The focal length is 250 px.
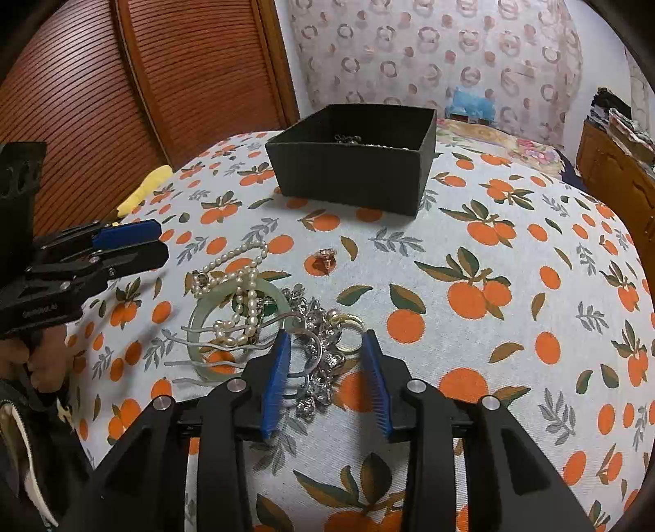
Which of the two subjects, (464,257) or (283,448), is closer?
(283,448)

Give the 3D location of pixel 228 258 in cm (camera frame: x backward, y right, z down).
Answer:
(-19.0, -7.8, -1.5)

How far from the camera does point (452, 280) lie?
5.67 inches

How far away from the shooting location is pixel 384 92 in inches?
63.05

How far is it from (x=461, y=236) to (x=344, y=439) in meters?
0.154

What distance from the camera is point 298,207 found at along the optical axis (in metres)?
0.216

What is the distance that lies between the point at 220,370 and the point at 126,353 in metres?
0.100

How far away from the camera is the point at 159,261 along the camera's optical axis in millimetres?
132

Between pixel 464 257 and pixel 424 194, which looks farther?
pixel 424 194

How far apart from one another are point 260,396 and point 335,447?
0.056m

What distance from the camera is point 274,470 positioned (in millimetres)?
94

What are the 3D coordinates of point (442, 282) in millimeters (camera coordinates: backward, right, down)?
(-145, 72, 4)

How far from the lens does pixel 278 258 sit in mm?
182

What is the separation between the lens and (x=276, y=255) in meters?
0.183

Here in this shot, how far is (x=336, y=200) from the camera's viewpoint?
208 mm

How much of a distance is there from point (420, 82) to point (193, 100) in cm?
163.0

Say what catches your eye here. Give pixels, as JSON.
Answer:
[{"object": "ribbed wooden door", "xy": [143, 82]}]

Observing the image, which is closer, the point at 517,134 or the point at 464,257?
the point at 464,257
